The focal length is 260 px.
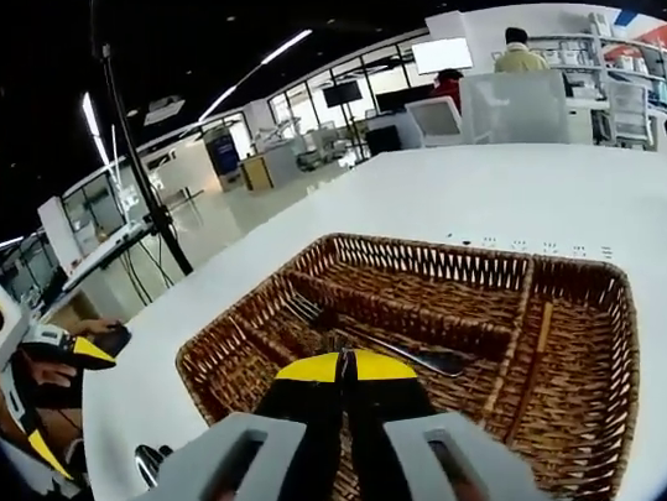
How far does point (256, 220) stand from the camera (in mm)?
3415

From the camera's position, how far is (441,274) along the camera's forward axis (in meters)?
0.258

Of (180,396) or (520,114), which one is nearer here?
(180,396)

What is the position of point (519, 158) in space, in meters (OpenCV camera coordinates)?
(0.467, -0.225, 0.509)

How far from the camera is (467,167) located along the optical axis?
0.558 m

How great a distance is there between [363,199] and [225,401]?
488mm

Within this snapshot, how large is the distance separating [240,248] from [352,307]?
1.284ft

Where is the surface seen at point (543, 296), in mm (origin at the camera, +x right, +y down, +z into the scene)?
(192, 46, 181)

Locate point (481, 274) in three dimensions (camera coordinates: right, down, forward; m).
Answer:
(0.141, 0.024, 0.221)

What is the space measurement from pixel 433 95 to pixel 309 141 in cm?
387.9

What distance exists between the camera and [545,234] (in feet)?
0.849

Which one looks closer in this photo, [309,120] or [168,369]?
[168,369]

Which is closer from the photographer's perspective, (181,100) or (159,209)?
(159,209)

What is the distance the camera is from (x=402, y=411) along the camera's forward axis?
0.207 ft

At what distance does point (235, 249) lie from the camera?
57.0cm

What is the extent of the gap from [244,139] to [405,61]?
391.3 centimetres

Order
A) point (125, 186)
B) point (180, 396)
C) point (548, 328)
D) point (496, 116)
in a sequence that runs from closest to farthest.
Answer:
point (548, 328) < point (180, 396) < point (496, 116) < point (125, 186)

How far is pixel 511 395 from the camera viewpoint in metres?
0.131

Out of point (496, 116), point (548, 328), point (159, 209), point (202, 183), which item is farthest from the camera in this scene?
point (202, 183)

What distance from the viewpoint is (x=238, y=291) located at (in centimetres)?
39.9

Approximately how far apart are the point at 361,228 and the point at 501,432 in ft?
1.254

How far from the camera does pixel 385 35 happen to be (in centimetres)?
384.1

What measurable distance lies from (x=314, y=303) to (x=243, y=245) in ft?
1.126
